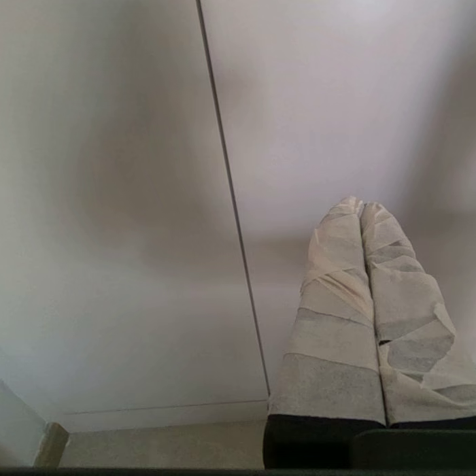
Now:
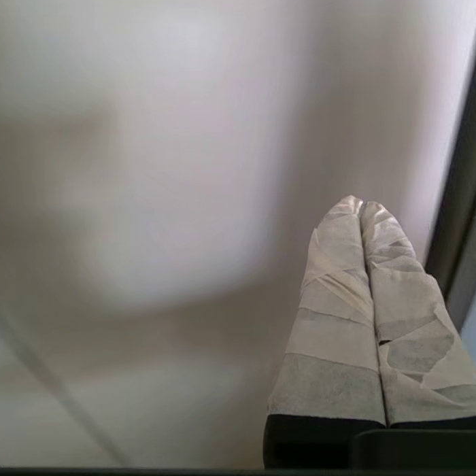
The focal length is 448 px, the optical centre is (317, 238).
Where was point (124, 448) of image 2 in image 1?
[261, 338]
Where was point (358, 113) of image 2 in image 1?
out of view
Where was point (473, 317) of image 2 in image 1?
out of view
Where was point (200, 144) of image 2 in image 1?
[418, 81]
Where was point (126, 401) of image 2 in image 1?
[279, 294]
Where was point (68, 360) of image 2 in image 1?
[257, 240]
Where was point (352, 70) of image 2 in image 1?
out of view
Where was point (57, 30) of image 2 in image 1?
out of view
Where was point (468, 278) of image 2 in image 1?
out of view
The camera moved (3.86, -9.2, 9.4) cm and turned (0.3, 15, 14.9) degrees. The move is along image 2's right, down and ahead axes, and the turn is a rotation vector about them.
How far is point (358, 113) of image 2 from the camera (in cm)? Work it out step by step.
Match in image 1: out of view, so can't triangulate
Depth by eye ~ 46.1 cm
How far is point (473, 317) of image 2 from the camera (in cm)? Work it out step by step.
Match in image 1: out of view, so can't triangulate
Depth by eye ~ 74.6 cm
